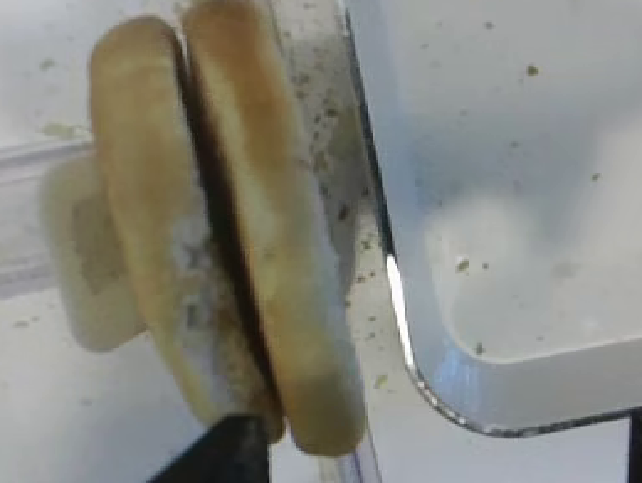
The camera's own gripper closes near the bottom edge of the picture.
How far sideways must you move the gripper to be aligned with the bun halves seen at 222,305? Tell me briefly.
Answer:
Roughly 37 mm left for the bun halves seen at 222,305.
Looking at this photo, what's the depth of the bun halves seen at 222,305? Tell me briefly.
Answer:
Roughly 137 mm.
Tool frame: the bun halves seen at 222,305's up/down offset from the tool axis? Tell me briefly.
Answer:
I'd say 17 mm up.
